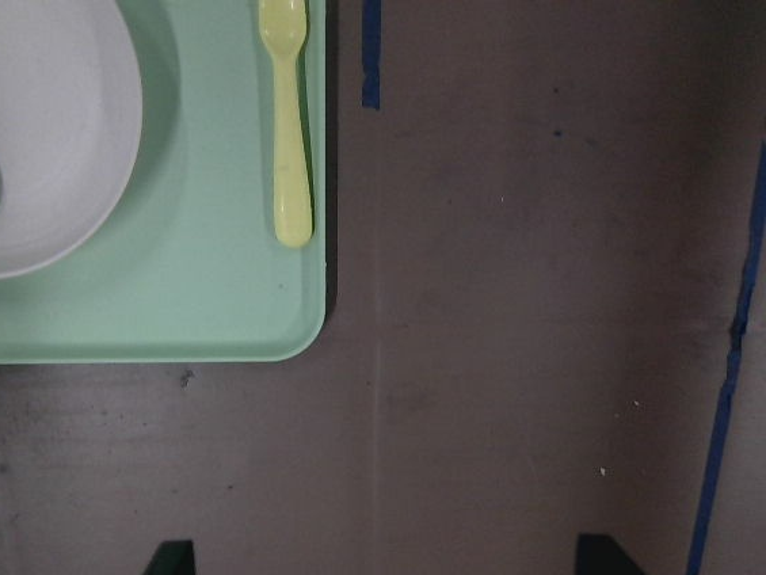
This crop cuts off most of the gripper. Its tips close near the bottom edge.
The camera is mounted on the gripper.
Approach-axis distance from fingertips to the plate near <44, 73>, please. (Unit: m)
0.198
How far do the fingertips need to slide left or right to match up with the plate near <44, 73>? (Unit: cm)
left: 17.2
